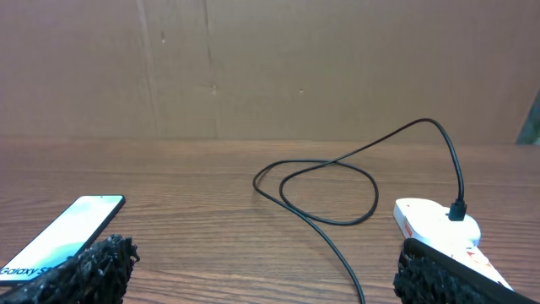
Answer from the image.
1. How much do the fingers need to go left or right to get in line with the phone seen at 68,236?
From here, 26.0 cm to the left.
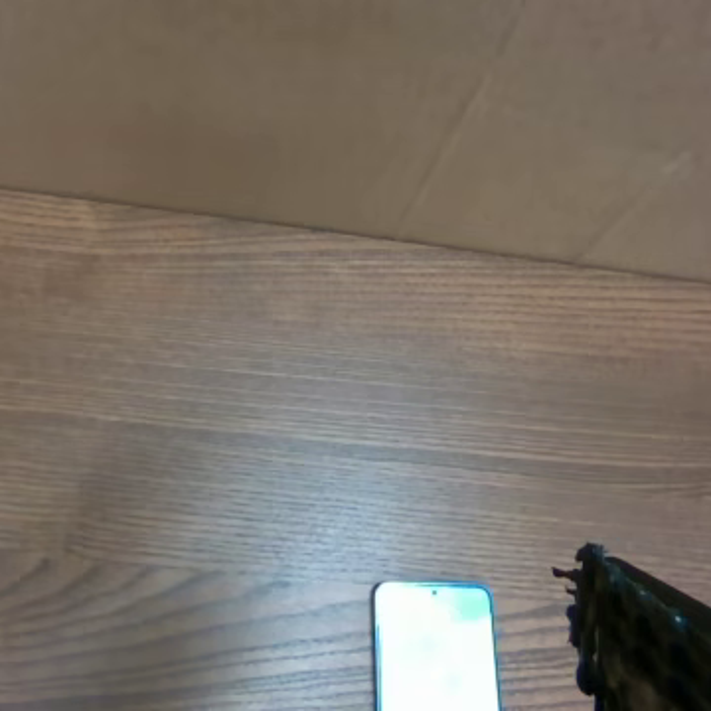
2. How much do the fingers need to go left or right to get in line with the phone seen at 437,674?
From here, 9.8 cm to the right.
